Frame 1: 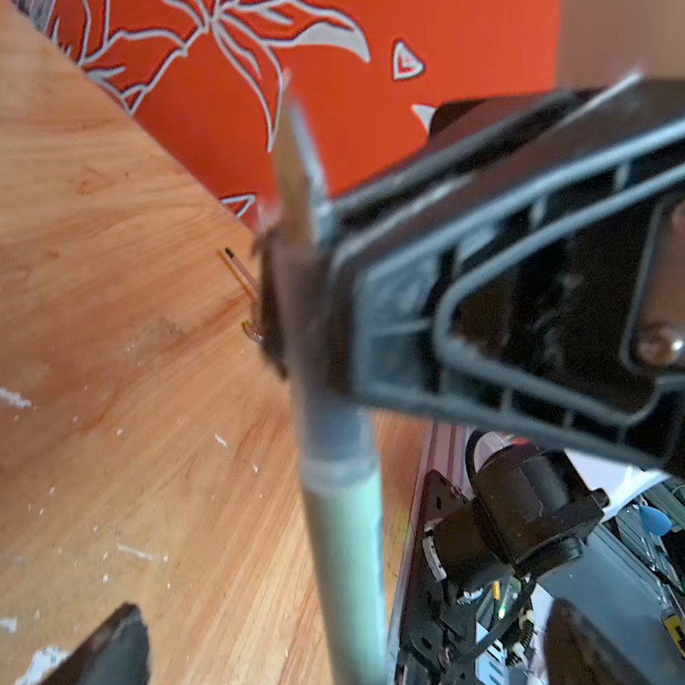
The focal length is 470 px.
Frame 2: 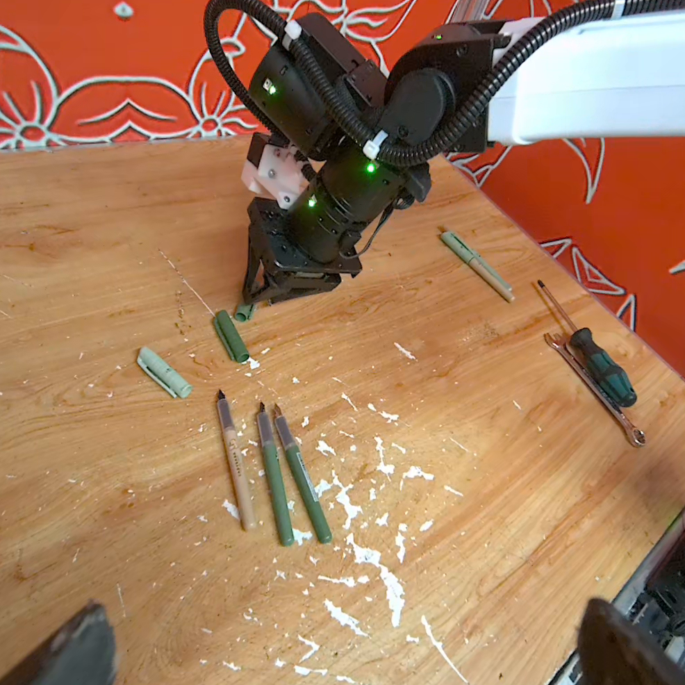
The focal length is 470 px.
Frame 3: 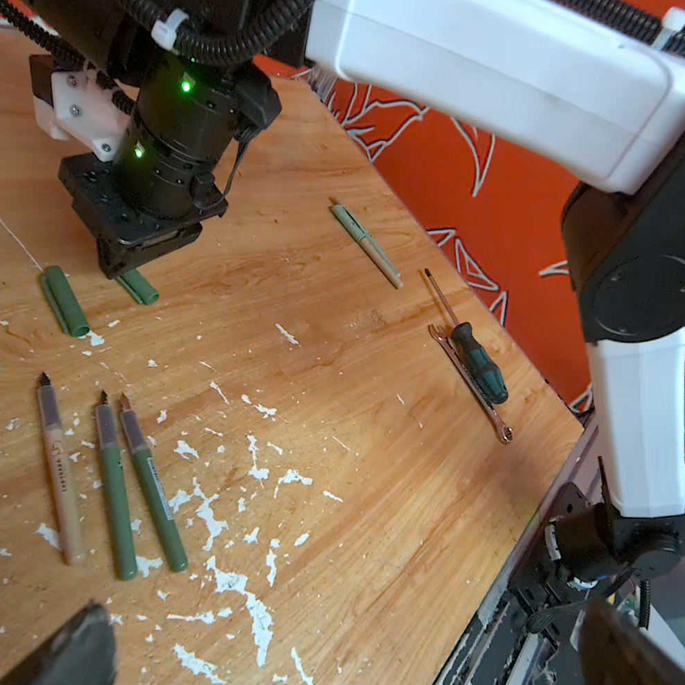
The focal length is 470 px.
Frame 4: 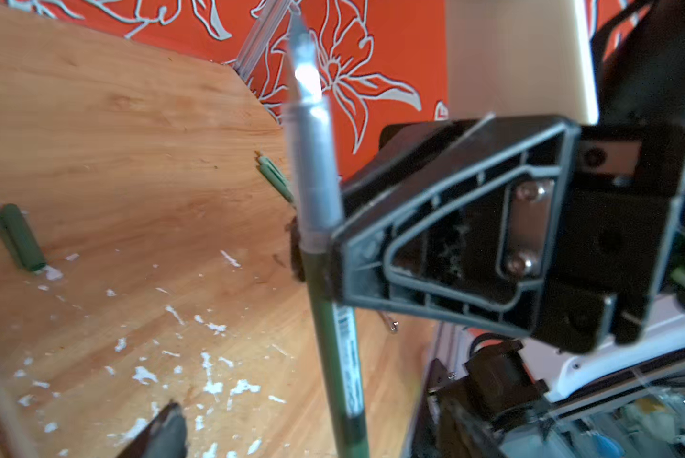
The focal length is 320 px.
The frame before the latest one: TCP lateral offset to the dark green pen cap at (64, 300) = 20.3 cm left
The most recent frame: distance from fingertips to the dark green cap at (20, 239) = 27.7 cm
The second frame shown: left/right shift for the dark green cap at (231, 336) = 10.0 cm left
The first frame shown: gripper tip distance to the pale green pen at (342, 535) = 4.2 cm
